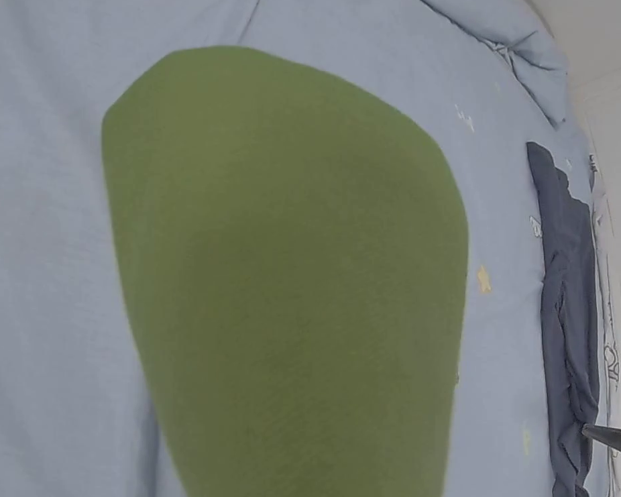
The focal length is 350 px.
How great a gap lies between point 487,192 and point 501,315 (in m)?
0.17

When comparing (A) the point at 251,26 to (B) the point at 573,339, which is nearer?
(A) the point at 251,26

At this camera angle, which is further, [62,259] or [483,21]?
[483,21]

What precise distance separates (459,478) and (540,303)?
1.057ft

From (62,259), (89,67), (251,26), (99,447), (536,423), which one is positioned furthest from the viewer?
(536,423)

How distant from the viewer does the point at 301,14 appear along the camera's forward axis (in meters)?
0.34

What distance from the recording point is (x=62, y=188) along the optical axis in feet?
0.61

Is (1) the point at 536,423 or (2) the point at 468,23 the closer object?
(1) the point at 536,423

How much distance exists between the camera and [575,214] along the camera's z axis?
2.040 ft

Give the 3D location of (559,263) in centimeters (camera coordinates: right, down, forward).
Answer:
(42.3, 0.8, 50.4)

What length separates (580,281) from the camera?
57.6 centimetres

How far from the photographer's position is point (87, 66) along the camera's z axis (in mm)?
211

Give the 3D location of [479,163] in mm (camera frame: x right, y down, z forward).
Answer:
(229, -126, 452)

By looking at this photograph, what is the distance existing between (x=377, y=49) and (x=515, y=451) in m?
0.53

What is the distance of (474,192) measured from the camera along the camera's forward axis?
0.42m

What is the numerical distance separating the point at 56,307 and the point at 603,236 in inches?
45.05

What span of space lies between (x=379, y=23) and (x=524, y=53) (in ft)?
1.57

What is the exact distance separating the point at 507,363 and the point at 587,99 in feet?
3.75

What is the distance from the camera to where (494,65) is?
2.039 feet

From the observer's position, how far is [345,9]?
38.3cm

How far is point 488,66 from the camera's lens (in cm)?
59.7

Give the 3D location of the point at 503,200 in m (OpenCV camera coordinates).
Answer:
(0.280, -0.080, 0.468)

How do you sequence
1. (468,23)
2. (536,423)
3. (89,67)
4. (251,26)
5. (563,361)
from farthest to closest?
(468,23) → (563,361) → (536,423) → (251,26) → (89,67)
